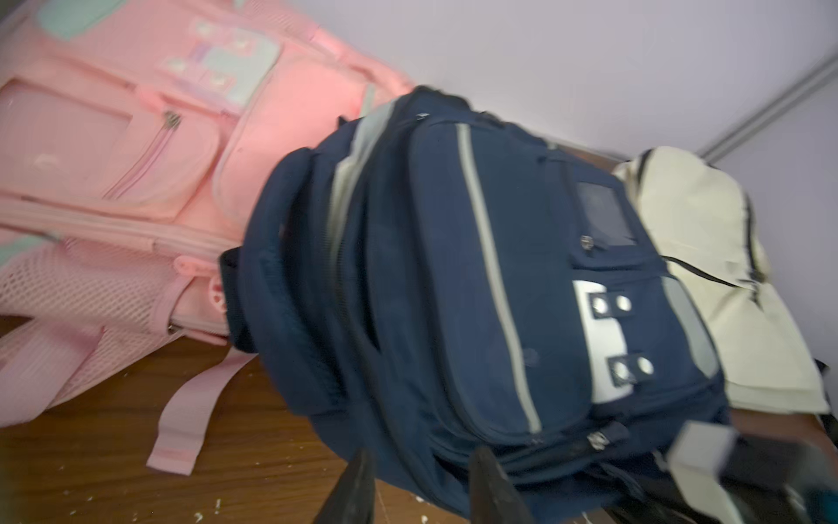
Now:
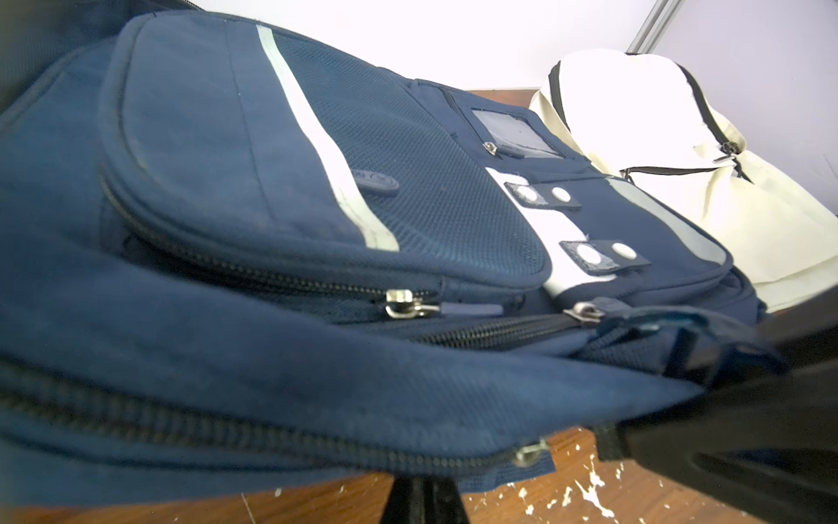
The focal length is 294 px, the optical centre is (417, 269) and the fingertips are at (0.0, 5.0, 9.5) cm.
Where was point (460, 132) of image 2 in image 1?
[567, 222]
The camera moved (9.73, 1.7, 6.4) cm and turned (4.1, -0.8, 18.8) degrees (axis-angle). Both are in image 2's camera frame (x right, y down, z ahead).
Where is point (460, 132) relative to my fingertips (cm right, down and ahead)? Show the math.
Match in image 1: (567, 222)
Lens distortion: small
Corrected for the turn = (567, 222) rotated by (-4.1, 0.8, -18.8) degrees = (550, 197)
Parallax in x = 550 - 460 = 90 px
Pixels from centre = 550 - 417 = 133 px
Depth = (focal length * move right - pixels from centre * move ahead) / parallax = (294 * 9.73 - 133 * 6.4) / 90 = (2860.62 - 851.2) / 90 = 2009.42 / 90 = 22.3 cm
Right of the camera: about 3.3 cm
Down from the camera: about -9.8 cm
From the fingertips = (right, down, depth) - fingertips = (3.3, -9.8, 22.3) - (0.0, 5.0, 9.5) = (3.3, -14.8, 12.8) cm
Would the fingertips close on that exact spot? no
